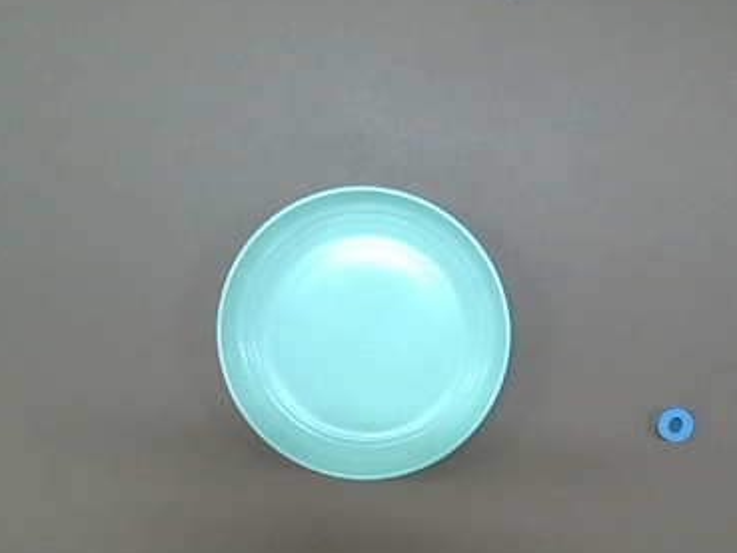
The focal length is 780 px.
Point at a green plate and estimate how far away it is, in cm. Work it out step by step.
Position in the image: (362, 334)
Edges: (216, 334), (512, 334)
Span in the image = 512 - 216 = 296 px
Actual span: about 19.9 cm
Depth = focal length * actual span / span in the image = 780 * 19.9 / 296 = 52.4 cm
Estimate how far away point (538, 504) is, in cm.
56.5
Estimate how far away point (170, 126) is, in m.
0.524
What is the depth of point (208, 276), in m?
0.539
